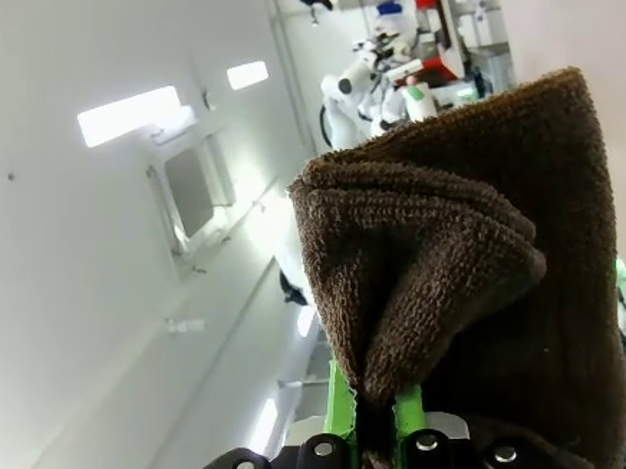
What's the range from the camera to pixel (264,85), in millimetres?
About 4864 millimetres.
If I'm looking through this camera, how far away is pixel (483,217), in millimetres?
About 108 millimetres.
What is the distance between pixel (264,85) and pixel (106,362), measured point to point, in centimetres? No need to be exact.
About 337 centimetres.
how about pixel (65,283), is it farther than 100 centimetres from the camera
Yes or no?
Yes.
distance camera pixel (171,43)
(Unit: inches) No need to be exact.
About 127 inches.
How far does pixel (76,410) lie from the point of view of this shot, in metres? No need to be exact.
About 1.96 metres.
